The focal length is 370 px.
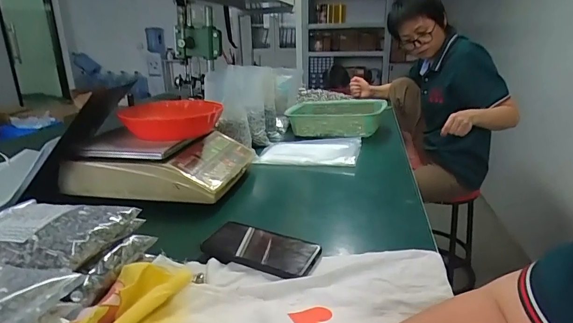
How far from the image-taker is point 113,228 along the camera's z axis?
450 millimetres

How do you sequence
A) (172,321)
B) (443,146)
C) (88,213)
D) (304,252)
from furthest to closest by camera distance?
(443,146)
(304,252)
(88,213)
(172,321)

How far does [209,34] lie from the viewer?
141.6cm

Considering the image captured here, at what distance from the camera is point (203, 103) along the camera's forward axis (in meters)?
0.849

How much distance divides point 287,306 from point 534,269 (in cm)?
25.1

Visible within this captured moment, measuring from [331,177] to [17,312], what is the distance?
2.121 ft

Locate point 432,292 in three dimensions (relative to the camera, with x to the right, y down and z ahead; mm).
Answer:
(172, 154, 442)

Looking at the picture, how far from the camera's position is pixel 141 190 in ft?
2.210

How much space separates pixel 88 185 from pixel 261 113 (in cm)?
52.9

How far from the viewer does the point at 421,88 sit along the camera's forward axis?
1.453m

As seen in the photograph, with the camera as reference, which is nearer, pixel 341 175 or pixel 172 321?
pixel 172 321

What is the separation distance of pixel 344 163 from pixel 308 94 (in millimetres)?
828

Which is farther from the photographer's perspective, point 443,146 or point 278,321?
point 443,146

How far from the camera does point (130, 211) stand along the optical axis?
0.479 meters

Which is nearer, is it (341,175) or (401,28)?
(341,175)

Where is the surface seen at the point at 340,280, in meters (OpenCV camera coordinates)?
(0.066, 0.147, 0.465)

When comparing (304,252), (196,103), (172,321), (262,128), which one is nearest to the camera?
(172,321)

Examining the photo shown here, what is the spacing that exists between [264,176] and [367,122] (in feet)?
1.171

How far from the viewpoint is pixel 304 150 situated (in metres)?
0.973

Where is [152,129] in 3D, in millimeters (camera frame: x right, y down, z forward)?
(-263, -63, 736)

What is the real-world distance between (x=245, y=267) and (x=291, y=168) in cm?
41.1

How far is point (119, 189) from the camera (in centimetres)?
67.7

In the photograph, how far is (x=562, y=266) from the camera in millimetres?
267
